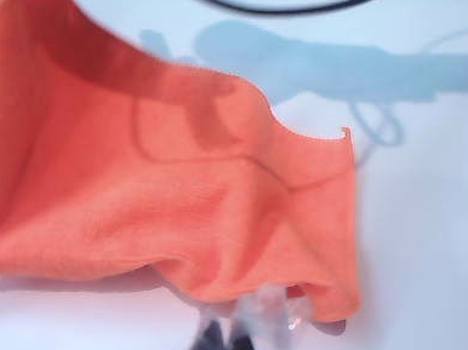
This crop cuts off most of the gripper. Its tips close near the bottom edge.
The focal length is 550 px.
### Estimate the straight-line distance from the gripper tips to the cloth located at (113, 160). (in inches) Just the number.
9.2

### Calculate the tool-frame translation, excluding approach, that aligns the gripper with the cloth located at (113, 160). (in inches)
left: 3.4; down: 3.5

